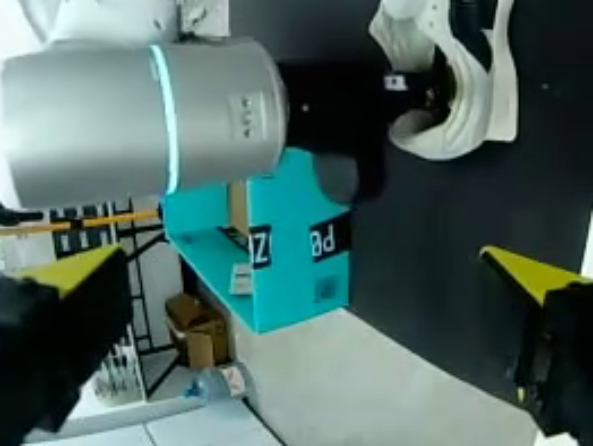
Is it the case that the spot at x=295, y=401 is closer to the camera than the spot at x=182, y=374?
yes

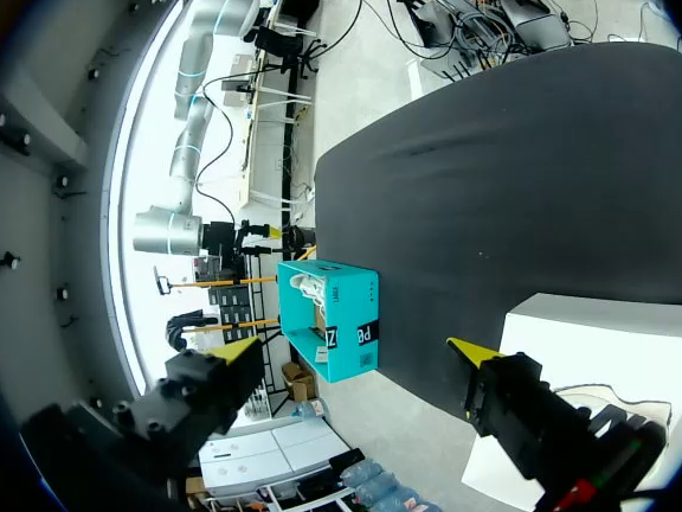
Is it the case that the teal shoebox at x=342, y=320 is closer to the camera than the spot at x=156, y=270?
yes

